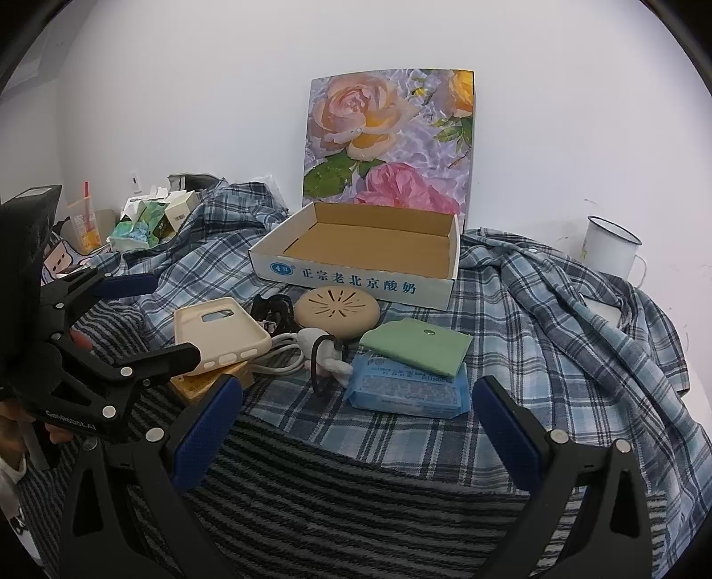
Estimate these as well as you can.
Between the point at (256, 172) and the point at (393, 238), which is nearer the lens? -> the point at (393, 238)
Report the depth value at the point at (281, 431). -> roughly 15.5cm
Distance of the point at (393, 238) relative to the point at (337, 238)? -> roughly 8.5cm
Which is the more distant of the point at (337, 238) and the point at (151, 331)? -> the point at (337, 238)
